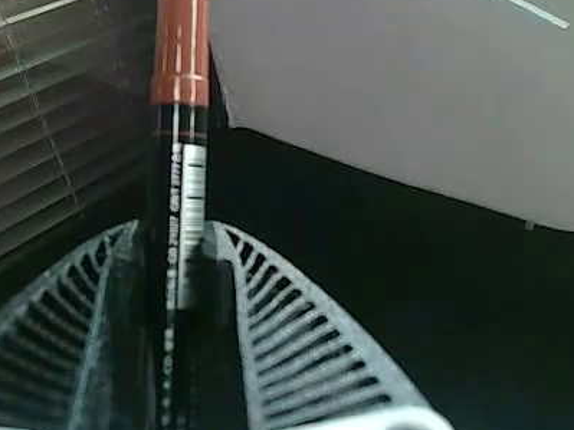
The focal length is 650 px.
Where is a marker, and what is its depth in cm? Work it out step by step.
Pixel: (180, 92)
Opposite edges: (147, 224), (203, 226)
Apparent size = sqrt((203 - 147)^2 + (226 - 224)^2) = 56 px
Physical size: about 1.1 cm
Depth = focal length * physical size / apparent size = 650 * 1.1 / 56 = 12.8 cm
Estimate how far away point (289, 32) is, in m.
0.618
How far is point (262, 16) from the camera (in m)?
0.638
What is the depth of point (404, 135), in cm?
56.9
